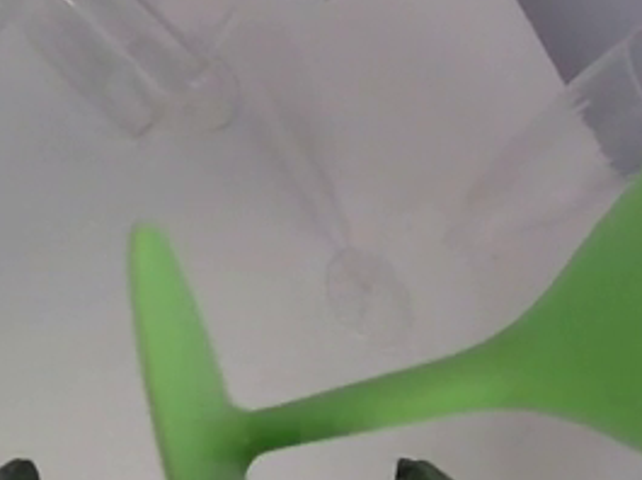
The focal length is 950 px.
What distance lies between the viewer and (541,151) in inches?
22.96

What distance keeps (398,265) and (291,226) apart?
75mm

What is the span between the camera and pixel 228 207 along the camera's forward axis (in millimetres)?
517

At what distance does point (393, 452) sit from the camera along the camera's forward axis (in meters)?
0.501

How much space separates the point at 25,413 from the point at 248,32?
0.964 ft

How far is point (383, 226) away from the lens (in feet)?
1.904

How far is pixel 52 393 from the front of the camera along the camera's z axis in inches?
15.92

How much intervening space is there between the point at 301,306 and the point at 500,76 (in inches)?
11.81

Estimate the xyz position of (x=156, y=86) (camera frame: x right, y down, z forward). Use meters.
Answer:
(-0.091, -0.083, 0.527)

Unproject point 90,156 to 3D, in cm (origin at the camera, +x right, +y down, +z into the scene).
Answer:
(-11.7, -4.2, 48.0)

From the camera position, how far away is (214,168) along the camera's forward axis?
525 millimetres

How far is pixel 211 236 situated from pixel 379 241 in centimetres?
11.6

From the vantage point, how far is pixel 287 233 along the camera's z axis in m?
0.533

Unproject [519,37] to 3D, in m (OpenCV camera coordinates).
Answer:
(0.150, -0.152, 0.769)

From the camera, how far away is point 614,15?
0.773m

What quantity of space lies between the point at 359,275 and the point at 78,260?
172 mm

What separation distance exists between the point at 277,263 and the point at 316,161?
0.083m

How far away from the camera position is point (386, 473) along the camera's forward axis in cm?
49.1
